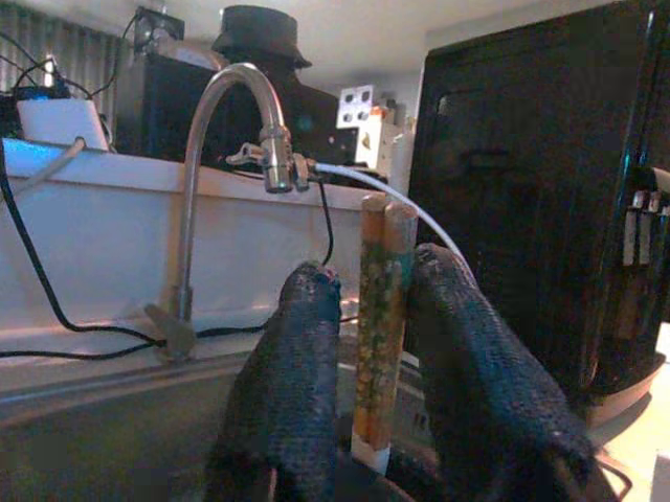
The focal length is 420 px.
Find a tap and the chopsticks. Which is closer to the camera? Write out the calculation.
Tap: at (275, 162), depth ≈ 34.0 cm
Chopsticks: at (379, 336), depth ≈ 10.5 cm
Comparison: 10.5 < 34.0
Closer: chopsticks
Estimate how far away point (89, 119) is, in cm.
41.0
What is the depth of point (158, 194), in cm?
49.4
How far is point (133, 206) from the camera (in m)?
0.478
